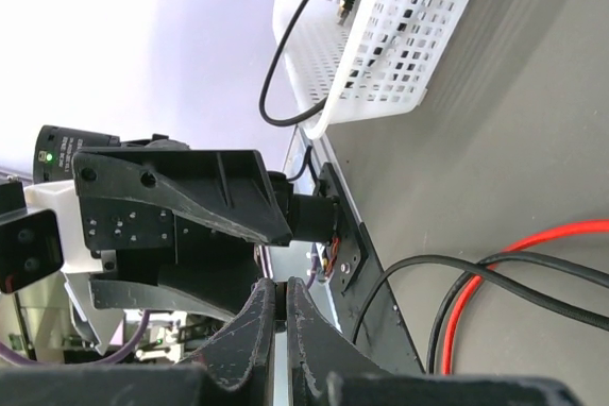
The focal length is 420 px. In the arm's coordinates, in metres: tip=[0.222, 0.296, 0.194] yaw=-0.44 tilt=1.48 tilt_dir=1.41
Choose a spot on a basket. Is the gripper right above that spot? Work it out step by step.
Basket: pixel (373, 63)
Going straight down, the gripper lands at: (597, 313)
Error right in the image ≈ -0.085 m
Error up in the image ≈ 0.219 m
Image right, in the arm's axes = (cos(yaw), sin(yaw)) = (cos(-0.44), sin(-0.44)) = (0.905, -0.426)
Image up, in the arm's axes = (-sin(yaw), cos(yaw)) = (0.426, 0.905)
Move = error right × image right + error up × image up = -0.085 × (0.905, -0.426) + 0.219 × (0.426, 0.905) = (0.016, 0.234) m
Goal = tip + move = (0.222, 0.296) + (0.016, 0.234) = (0.238, 0.530) m
Distance to move = √(0.016² + 0.234²) = 0.235 m
Lined up (within 0.02 m)? 0.235 ≥ 0.02, so no
